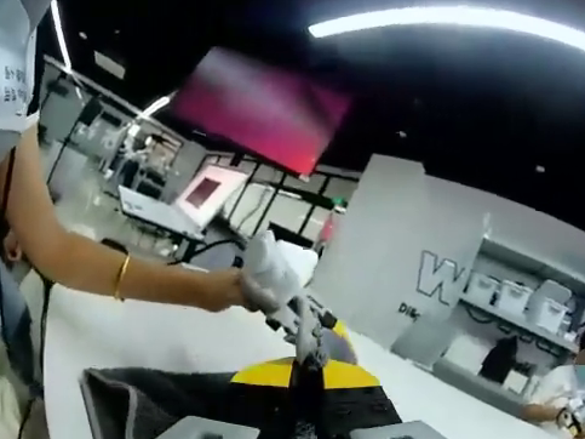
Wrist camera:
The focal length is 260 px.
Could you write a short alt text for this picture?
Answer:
A person wearing a gold bracelet holds a white object by a gripper over a white table in a bright workspace with a dark ceiling.
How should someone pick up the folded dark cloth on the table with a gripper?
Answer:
Pinch an edge and lift gently
i need the depth for the towel at (144, 406)
I need it in m. Tell me briefly.
Answer:
About 0.16 m.
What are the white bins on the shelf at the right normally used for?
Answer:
Storing and organising items
